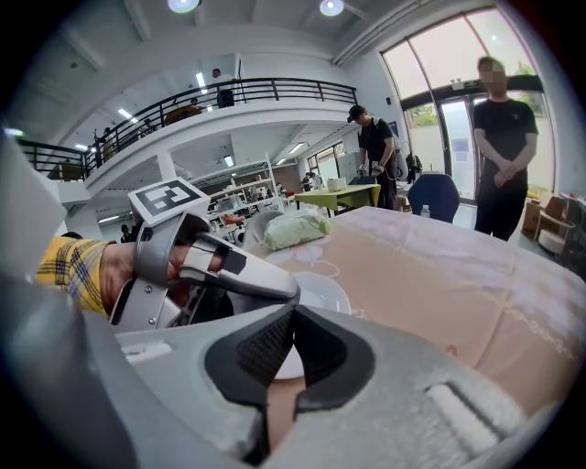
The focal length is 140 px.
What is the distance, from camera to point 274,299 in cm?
12.1

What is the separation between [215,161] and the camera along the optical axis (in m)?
3.45

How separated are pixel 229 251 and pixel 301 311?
74 mm

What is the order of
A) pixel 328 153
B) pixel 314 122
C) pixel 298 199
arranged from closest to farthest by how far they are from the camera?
pixel 298 199 → pixel 314 122 → pixel 328 153

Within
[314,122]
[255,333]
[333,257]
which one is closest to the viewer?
[255,333]

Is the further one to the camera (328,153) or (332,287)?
(328,153)

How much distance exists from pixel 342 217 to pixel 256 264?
1.257ft

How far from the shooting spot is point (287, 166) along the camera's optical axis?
462.2cm

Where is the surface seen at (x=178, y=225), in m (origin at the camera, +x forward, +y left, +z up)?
(0.081, 0.083, 0.006)

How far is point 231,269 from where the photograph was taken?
3.94 inches

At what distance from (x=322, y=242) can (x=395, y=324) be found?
0.740 feet

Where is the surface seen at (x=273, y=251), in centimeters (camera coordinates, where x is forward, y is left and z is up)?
(33.5, 5.2, -4.3)

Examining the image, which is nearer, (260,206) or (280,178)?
(260,206)

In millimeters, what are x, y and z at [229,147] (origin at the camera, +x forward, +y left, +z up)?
(3090, 1717, 2289)

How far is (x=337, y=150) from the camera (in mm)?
4316

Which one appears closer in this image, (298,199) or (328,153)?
(298,199)

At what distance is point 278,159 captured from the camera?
4.45 m

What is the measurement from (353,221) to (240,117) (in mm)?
3086

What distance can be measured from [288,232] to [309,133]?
4388 millimetres

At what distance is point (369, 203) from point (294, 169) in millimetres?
3843

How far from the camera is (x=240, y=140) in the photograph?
2.88 meters

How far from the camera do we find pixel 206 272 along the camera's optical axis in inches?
3.64

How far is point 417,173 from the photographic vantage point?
234.4 centimetres
